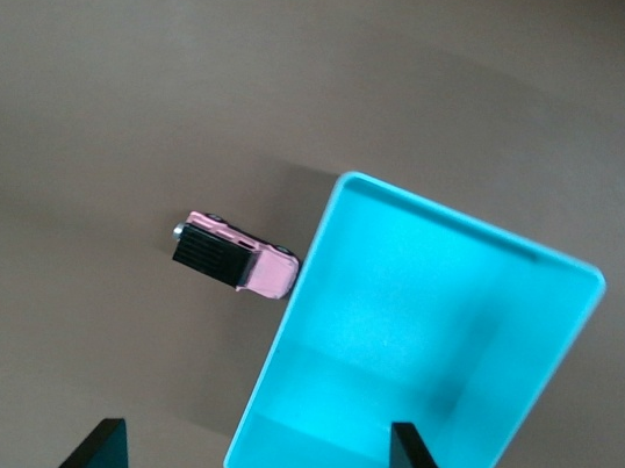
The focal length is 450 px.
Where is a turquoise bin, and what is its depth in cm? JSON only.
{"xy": [417, 324], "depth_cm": 48.8}
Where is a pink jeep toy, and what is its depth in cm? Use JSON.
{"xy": [234, 258], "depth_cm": 44.2}
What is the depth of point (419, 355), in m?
0.50
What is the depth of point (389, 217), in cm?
46.3
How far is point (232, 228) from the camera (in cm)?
47.6
